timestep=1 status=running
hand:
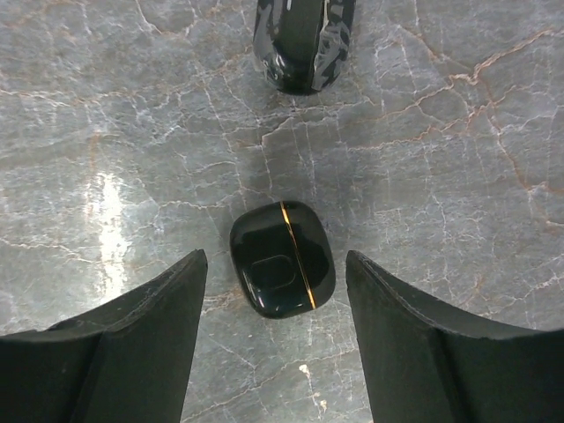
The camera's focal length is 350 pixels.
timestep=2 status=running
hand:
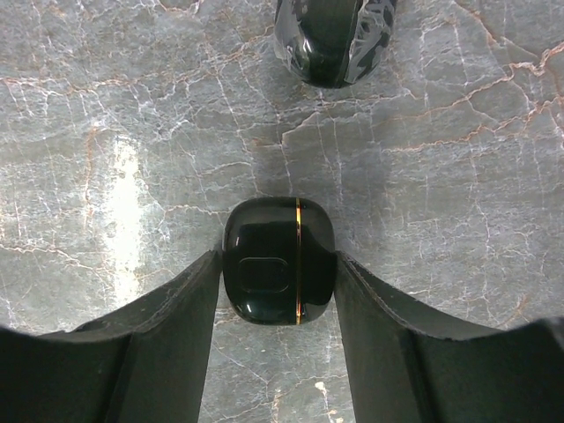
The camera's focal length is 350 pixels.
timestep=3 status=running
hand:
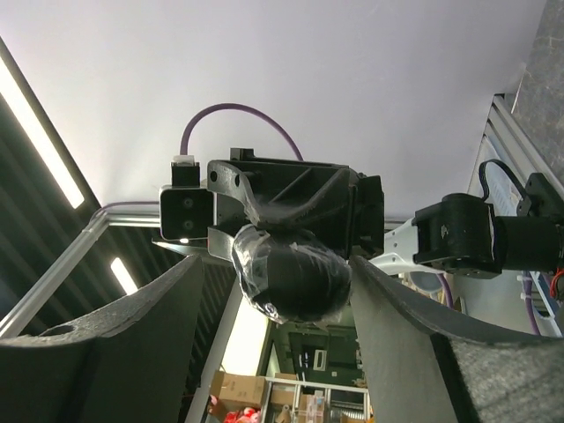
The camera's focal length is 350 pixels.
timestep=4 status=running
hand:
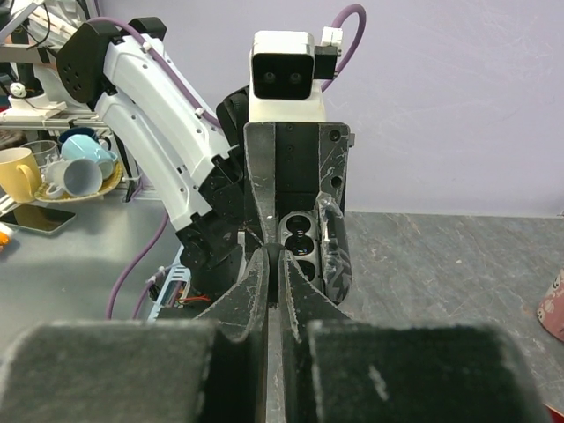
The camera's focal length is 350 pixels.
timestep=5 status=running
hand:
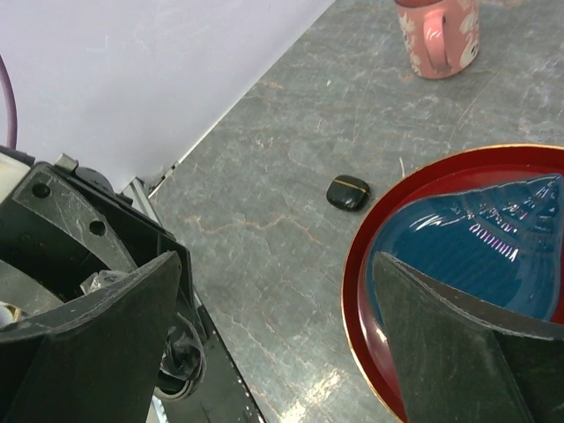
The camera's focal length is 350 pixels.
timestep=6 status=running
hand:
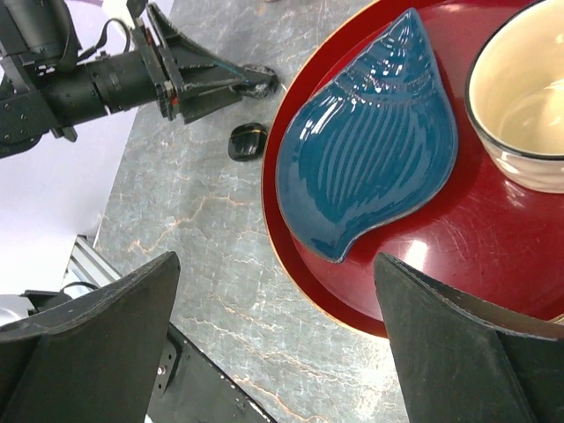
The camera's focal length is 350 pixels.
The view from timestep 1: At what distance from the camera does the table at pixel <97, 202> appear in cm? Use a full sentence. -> From where the picture was taken, the table at pixel <97, 202> is about 16 centimetres away.
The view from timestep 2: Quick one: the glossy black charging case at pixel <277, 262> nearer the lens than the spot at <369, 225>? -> yes
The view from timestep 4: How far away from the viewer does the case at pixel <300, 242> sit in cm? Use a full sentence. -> The case at pixel <300, 242> lies at roughly 21 centimetres from the camera.
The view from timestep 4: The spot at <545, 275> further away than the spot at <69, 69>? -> yes
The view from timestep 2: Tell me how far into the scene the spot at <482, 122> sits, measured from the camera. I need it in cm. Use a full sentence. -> The z-distance from the camera to the spot at <482, 122> is 14 centimetres.
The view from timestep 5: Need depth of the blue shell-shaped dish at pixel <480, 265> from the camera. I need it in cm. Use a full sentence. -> The range from the camera to the blue shell-shaped dish at pixel <480, 265> is 32 centimetres.
